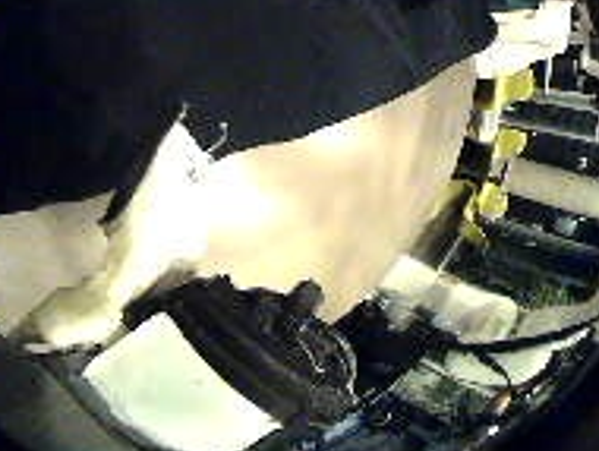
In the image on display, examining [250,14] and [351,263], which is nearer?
[250,14]

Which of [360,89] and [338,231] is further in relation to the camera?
[338,231]

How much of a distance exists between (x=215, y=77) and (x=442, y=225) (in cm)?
391.3

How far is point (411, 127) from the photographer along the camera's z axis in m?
0.27

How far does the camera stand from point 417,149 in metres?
0.30

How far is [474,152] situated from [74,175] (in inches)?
142.00

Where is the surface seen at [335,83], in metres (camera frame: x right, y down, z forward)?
(0.028, -0.093, 0.145)

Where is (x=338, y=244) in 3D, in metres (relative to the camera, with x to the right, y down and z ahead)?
(0.042, 0.022, 0.279)

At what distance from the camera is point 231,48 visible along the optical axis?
0.307 ft

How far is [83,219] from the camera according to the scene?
0.376 ft

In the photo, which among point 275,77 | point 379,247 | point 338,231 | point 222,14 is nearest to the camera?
point 222,14

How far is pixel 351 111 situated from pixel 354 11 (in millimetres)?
78

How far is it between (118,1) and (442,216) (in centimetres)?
376.3

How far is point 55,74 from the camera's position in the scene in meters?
0.06

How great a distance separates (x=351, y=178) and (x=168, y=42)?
19.6 centimetres

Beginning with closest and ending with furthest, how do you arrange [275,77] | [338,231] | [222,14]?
[222,14], [275,77], [338,231]

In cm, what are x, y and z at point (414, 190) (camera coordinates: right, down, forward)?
(16.7, -3.7, 34.7)

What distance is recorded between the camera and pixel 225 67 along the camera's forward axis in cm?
9.8

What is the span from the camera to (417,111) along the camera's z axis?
262 mm

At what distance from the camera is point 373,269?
38.2 centimetres

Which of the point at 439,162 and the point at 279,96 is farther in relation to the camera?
the point at 439,162

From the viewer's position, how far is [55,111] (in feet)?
0.22

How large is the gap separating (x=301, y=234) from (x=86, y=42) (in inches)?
8.32
